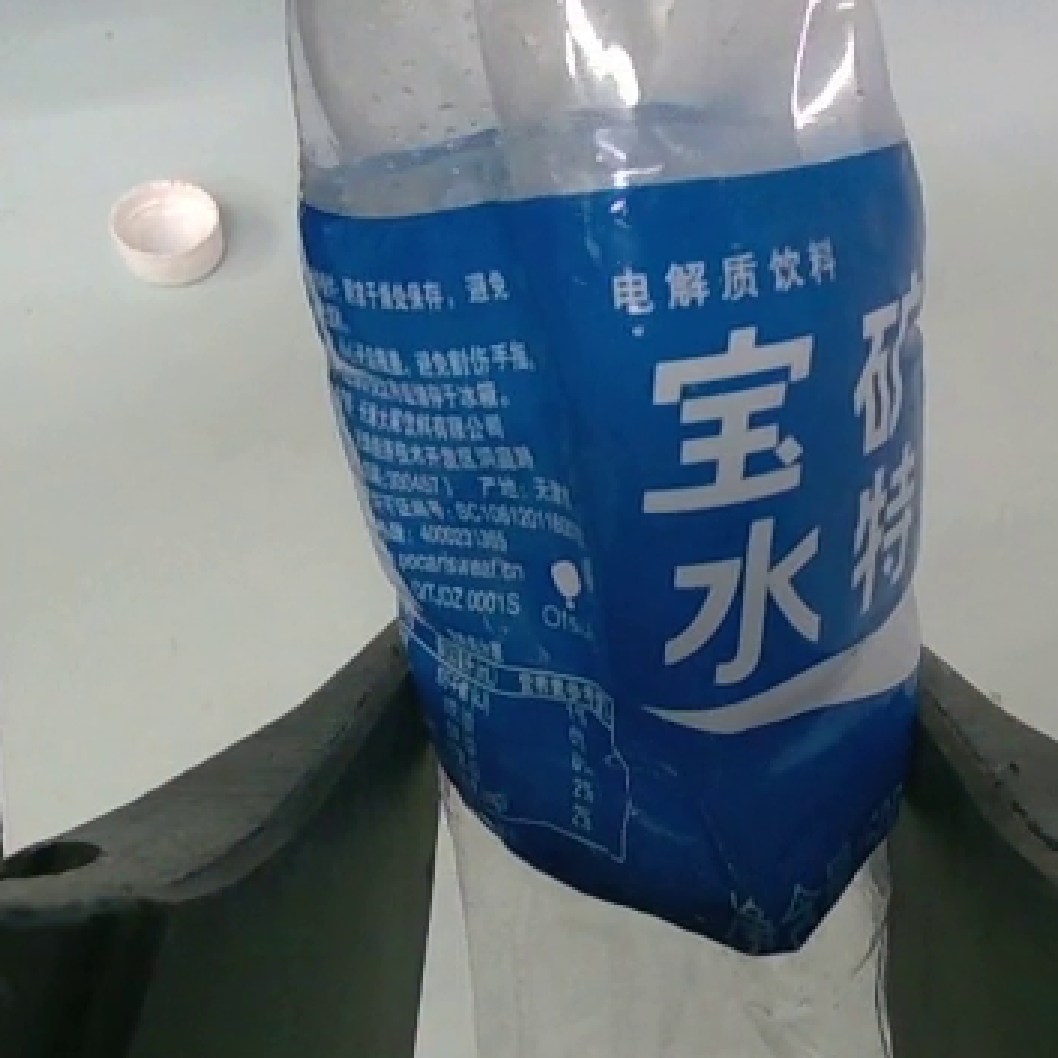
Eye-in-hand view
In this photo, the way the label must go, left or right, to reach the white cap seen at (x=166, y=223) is left.
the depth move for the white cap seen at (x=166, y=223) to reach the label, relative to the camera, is closer
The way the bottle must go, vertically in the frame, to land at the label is down.
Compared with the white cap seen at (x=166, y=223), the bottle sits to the right in the photo.
